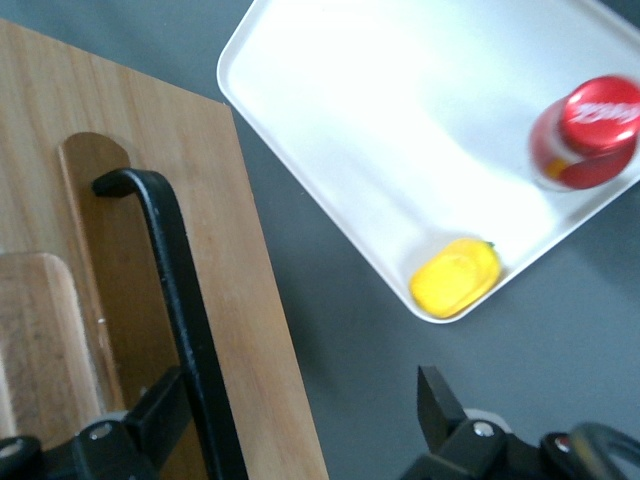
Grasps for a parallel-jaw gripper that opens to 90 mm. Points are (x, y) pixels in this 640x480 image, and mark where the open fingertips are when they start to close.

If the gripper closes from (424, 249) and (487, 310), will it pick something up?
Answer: Yes

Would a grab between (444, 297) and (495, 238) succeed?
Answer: No

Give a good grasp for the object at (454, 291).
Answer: [[431, 242], [492, 309]]

